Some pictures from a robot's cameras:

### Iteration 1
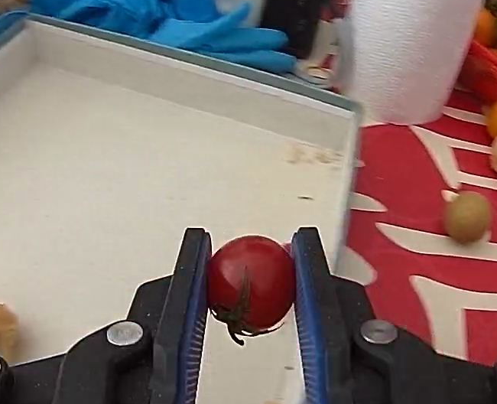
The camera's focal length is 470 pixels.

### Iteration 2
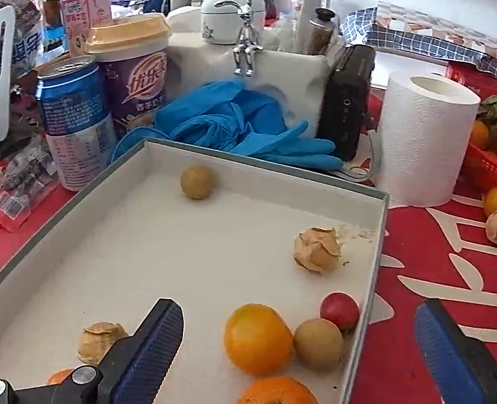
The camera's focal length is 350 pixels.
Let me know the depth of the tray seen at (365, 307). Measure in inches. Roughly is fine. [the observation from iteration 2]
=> Roughly 6 inches
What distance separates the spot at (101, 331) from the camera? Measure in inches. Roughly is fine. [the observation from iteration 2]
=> Roughly 6 inches

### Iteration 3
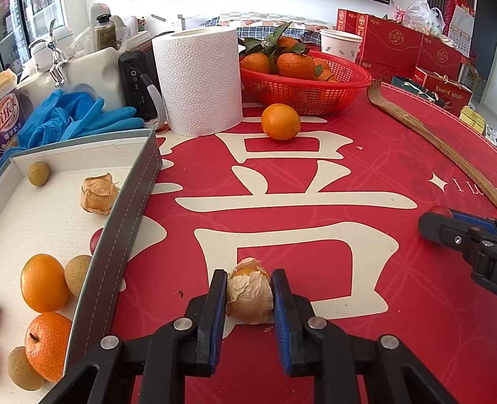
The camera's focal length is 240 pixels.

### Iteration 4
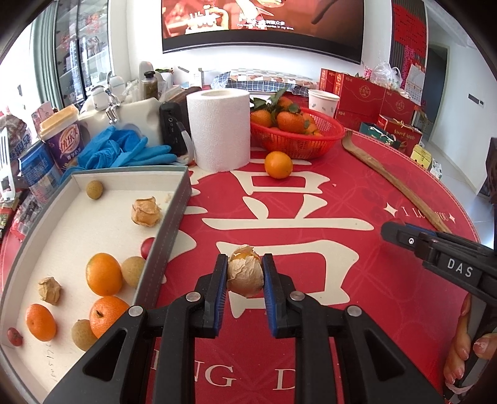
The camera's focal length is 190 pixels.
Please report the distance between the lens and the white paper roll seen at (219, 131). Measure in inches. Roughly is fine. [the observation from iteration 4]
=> Roughly 8 inches
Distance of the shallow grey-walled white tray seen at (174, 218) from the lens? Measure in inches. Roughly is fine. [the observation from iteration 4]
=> Roughly 7 inches
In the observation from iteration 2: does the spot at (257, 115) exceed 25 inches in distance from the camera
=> No
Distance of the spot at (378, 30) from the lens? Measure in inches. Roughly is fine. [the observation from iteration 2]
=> Roughly 52 inches
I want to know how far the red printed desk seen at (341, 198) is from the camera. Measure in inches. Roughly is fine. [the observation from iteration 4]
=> Roughly 8 inches
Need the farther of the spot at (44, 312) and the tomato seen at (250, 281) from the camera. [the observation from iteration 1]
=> The spot at (44, 312)
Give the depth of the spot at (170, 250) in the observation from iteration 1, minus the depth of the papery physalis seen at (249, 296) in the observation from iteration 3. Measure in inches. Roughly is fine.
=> 4 inches
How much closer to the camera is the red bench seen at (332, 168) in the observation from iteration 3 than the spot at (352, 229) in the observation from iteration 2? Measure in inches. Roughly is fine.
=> 2 inches
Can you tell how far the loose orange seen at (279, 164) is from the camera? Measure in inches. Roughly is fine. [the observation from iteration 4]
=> Roughly 9 inches
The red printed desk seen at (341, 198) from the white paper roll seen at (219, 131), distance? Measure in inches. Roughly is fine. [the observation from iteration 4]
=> Roughly 7 inches
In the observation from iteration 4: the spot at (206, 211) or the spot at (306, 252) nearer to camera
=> The spot at (306, 252)
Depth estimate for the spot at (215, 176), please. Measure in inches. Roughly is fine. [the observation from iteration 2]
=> Roughly 11 inches
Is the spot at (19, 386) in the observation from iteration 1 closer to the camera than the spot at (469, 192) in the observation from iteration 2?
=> Yes
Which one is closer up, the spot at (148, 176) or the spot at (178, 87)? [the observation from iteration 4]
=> The spot at (148, 176)
